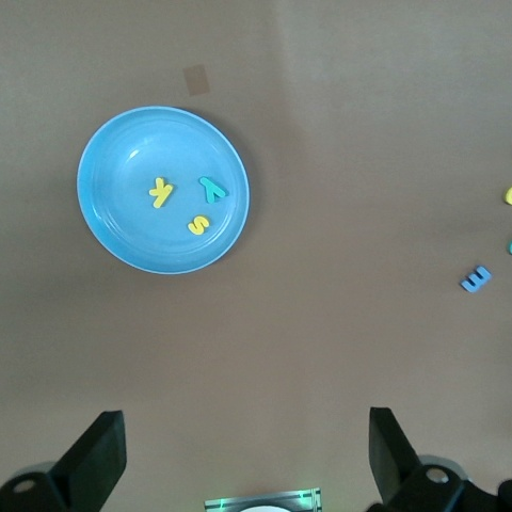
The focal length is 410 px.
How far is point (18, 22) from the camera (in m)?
0.434
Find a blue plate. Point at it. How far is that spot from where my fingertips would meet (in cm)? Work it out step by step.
Where the fingertips would meet: pixel (249, 417), depth: about 16.4 cm
Blue plate: pixel (118, 203), depth: about 49.6 cm
Forward = object depth - fingertip depth = 49.6 - 16.4 = 33.2 cm
Right of the fingertips: about -17.8 cm
Down from the fingertips: about -13.1 cm
Straight-line distance = sqrt(forward^2 + right^2 + down^2) = sqrt(33.2^2 + (-17.8)^2 + (-13.1)^2) = 39.9 cm
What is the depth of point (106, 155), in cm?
47.0
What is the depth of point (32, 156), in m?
0.481
